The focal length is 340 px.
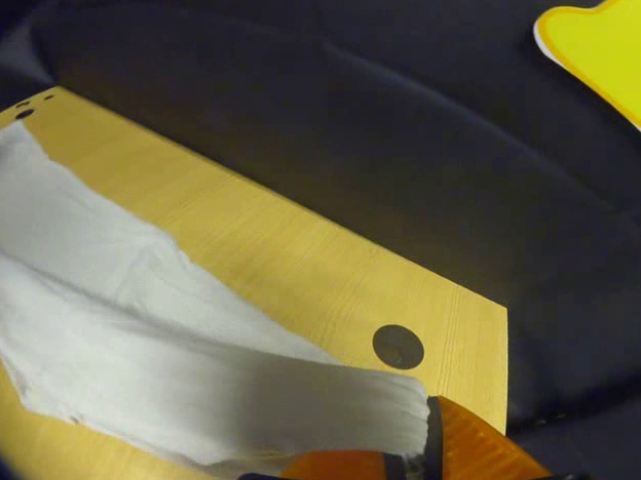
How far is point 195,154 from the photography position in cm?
52.6

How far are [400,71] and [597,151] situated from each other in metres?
0.23

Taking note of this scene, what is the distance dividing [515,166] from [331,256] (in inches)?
10.59

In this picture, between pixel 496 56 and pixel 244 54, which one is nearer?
pixel 496 56

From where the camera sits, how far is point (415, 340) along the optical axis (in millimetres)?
364

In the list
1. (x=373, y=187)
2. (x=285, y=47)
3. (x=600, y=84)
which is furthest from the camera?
(x=373, y=187)

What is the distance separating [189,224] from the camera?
409 mm

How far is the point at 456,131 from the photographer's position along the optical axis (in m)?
0.32

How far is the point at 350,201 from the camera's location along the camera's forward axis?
0.46m

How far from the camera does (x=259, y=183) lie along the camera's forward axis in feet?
1.70

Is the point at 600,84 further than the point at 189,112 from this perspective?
No

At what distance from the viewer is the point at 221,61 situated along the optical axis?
0.38 meters

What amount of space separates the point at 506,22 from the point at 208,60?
37.5cm

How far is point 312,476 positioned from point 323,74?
0.39 m

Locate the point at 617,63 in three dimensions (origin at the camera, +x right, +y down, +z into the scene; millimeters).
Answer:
(254, -202, 166)

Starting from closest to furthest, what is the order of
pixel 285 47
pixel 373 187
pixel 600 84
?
pixel 600 84 → pixel 285 47 → pixel 373 187

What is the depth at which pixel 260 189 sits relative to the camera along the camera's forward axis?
516mm

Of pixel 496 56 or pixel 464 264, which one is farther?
pixel 464 264

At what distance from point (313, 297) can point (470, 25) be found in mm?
368

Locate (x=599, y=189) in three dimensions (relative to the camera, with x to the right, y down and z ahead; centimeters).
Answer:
(31.3, -7.4, 27.3)

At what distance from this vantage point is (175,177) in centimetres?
46.8

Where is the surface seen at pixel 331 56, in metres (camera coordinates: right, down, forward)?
(-0.003, -0.227, 0.311)

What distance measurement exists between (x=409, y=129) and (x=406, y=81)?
6.5 cm
